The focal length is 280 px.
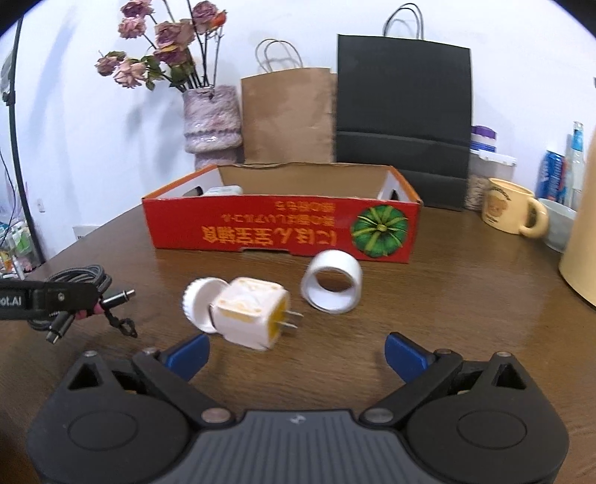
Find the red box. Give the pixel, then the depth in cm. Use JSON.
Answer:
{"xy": [279, 227], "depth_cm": 29.2}

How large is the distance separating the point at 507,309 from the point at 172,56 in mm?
654

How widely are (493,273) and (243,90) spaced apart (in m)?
0.599

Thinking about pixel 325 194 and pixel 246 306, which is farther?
pixel 325 194

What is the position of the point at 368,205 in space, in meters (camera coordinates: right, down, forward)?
(0.068, -0.062, 0.262)

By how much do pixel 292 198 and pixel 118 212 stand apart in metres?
0.898

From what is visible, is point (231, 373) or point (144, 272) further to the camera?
point (144, 272)

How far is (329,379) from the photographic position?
16.7 cm

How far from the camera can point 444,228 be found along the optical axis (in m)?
0.385

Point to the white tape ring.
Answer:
(331, 280)

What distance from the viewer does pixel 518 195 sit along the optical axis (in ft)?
1.116

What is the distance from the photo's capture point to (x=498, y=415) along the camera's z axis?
46 mm

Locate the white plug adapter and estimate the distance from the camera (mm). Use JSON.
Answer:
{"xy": [253, 312], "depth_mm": 176}

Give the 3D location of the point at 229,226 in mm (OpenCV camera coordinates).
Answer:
(-79, -47, 302)

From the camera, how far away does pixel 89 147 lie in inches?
29.21

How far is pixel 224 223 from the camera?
301 mm

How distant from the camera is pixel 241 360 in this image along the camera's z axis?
0.181 m

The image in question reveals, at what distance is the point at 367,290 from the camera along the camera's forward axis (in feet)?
0.825

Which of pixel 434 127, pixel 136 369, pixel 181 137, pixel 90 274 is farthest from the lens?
pixel 181 137

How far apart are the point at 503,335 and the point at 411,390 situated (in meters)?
0.189
